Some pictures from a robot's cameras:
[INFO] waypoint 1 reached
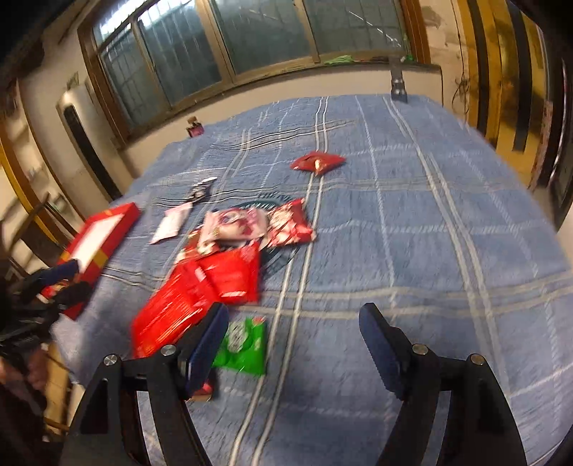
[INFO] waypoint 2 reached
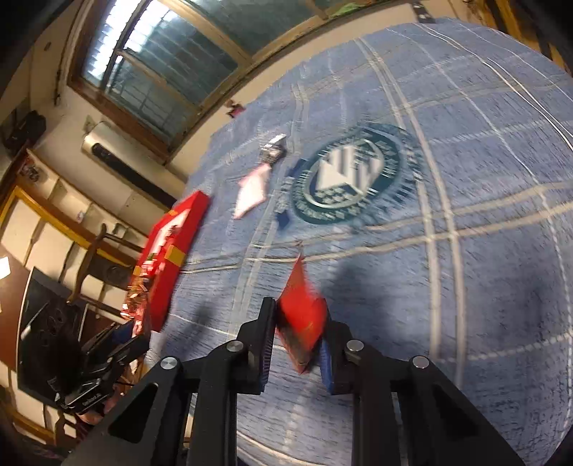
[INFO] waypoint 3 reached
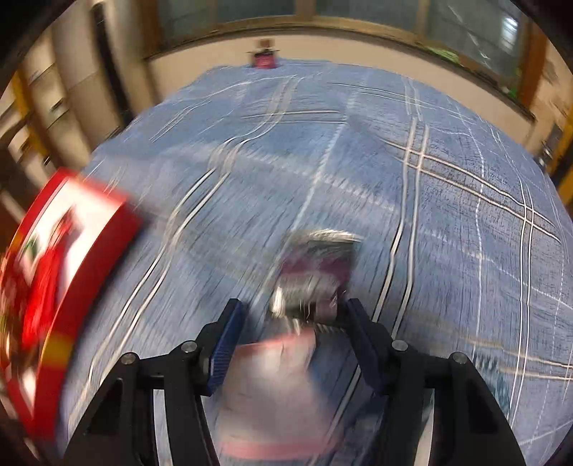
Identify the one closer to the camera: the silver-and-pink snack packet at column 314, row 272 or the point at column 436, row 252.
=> The silver-and-pink snack packet at column 314, row 272
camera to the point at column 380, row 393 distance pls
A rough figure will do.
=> 6 centimetres
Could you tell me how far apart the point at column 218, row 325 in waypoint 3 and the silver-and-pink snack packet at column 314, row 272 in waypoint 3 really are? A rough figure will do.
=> 6 centimetres
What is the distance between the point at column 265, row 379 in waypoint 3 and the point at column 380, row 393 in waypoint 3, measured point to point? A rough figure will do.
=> 6 centimetres
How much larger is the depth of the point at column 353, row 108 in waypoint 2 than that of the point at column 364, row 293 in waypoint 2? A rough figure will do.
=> 11 centimetres
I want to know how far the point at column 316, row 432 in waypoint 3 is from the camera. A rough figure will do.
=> 8 centimetres
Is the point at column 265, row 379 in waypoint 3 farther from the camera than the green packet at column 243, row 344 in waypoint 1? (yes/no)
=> No
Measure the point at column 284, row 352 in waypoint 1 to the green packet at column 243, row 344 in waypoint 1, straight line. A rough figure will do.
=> 3 centimetres
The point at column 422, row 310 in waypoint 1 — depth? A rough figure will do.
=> 13 centimetres
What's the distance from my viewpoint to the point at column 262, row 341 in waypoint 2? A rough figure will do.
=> 9 centimetres
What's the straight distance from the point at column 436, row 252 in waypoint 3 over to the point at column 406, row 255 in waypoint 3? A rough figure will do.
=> 3 centimetres
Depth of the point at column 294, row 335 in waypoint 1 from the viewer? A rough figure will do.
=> 15 centimetres
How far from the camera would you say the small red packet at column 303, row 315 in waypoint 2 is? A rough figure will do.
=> 10 centimetres
